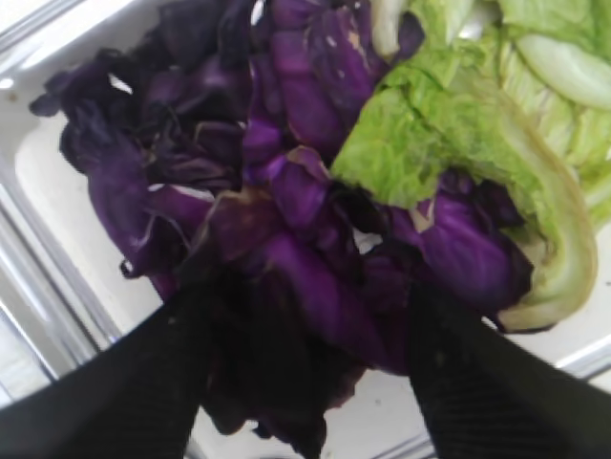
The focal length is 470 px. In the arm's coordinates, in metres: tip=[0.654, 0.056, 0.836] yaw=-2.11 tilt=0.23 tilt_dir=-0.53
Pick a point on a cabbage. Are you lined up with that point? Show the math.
Cabbage: at (287, 240)
Going straight down, the gripper lands at: (310, 311)
Error right in the picture ≈ -0.006 m
Error up in the picture ≈ 0.018 m
Picture right, in the arm's axes = (cos(yaw), sin(yaw)) = (cos(-2.11), sin(-2.11)) = (-0.513, -0.858)
Picture up, in the arm's axes = (-sin(yaw), cos(yaw)) = (0.858, -0.513)
Move = error right × picture right + error up × picture up = -0.006 × (-0.513, -0.858) + 0.018 × (0.858, -0.513) = (0.019, -0.004) m
Goal = tip + move = (0.654, 0.056) + (0.019, -0.004) = (0.673, 0.052) m
Distance to move = √(0.019² + (-0.004)²) = 0.019 m
Lined up (within 0.02 m)? 0.019 < 0.02, so yes
